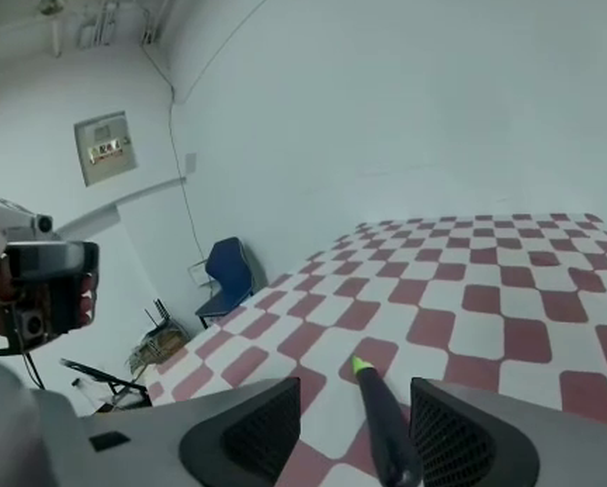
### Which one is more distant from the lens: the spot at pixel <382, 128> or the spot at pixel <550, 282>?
The spot at pixel <382, 128>.

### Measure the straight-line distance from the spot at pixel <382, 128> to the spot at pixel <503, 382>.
About 34.5 in.

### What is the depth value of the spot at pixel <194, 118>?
About 64.1 in.

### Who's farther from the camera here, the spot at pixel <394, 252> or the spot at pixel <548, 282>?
The spot at pixel <394, 252>.

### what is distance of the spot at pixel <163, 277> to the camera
About 71.0 in.

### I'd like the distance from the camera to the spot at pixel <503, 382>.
About 5.0 in.

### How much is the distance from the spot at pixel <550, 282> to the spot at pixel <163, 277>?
About 91.7 in.

